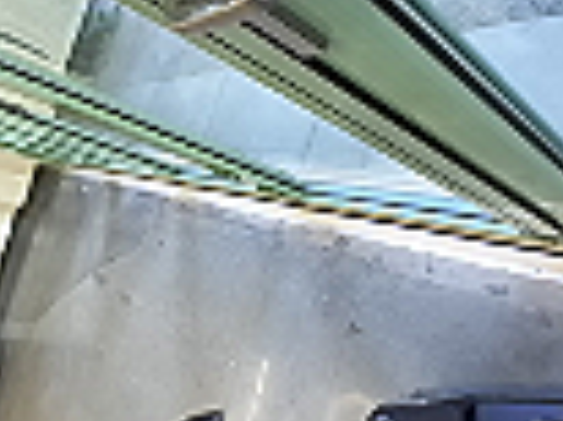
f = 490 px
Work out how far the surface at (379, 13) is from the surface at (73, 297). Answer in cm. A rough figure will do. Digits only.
303
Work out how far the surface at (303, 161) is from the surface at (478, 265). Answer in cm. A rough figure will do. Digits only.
79
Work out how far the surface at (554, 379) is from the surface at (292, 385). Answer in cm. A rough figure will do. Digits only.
80
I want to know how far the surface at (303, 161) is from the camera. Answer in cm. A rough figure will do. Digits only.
180
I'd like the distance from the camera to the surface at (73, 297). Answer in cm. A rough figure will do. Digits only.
304
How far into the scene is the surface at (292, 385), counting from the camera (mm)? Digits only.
1580
